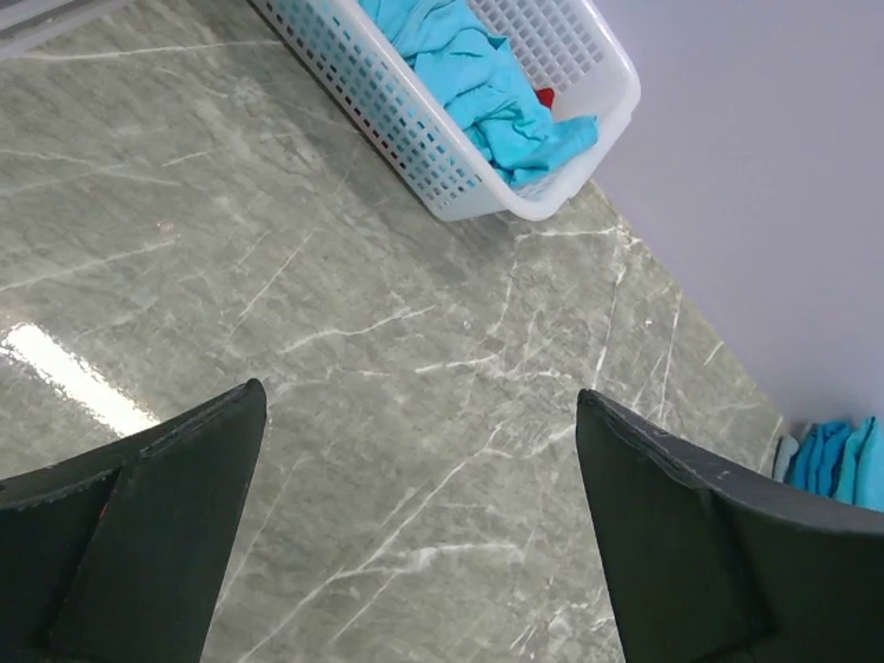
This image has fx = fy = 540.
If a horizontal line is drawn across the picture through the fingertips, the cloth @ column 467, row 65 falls above it.
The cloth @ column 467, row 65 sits 37.1 centimetres from the gripper's fingertips.
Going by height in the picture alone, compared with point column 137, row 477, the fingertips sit higher.
